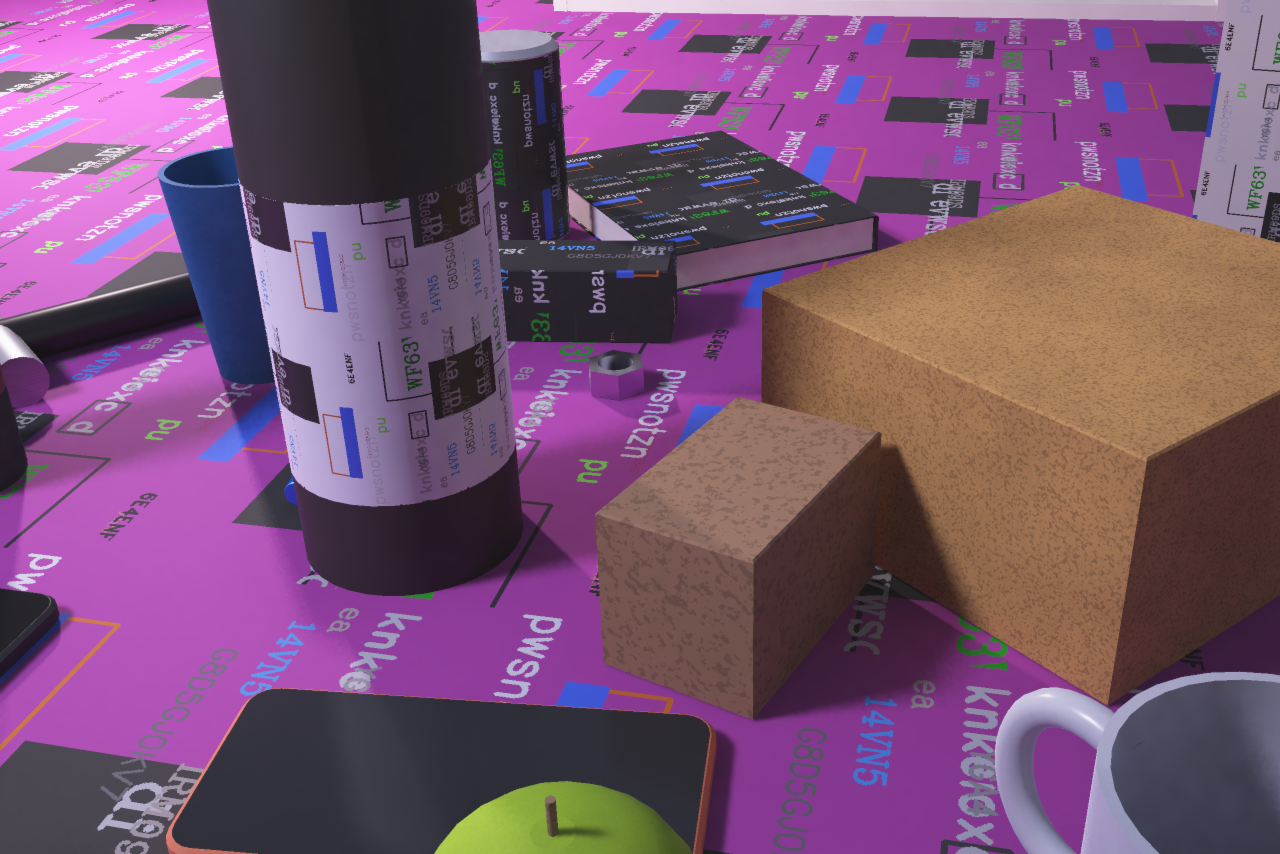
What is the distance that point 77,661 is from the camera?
1.607 ft

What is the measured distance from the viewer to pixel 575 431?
0.630 metres

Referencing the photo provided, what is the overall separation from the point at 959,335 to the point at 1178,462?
0.096m

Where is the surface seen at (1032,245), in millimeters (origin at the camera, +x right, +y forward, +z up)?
(161, 560, 74)

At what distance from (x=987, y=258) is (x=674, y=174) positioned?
1.219 feet

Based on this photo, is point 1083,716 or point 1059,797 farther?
point 1059,797

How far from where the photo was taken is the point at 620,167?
90.5 cm

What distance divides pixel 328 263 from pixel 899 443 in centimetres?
21.0

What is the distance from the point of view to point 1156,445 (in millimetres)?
411

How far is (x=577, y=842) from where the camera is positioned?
31.1 centimetres

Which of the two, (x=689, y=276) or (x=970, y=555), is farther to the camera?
(x=689, y=276)

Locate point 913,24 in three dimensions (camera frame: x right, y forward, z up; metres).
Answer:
(0.271, 1.355, 0.399)

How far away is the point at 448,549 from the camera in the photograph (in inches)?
20.26

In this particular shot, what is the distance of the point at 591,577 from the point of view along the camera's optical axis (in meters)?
0.525

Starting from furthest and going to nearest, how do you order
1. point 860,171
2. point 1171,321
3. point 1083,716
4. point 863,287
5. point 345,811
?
point 860,171
point 863,287
point 1171,321
point 345,811
point 1083,716

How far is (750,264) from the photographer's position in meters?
0.787

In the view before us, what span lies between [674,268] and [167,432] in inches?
10.58
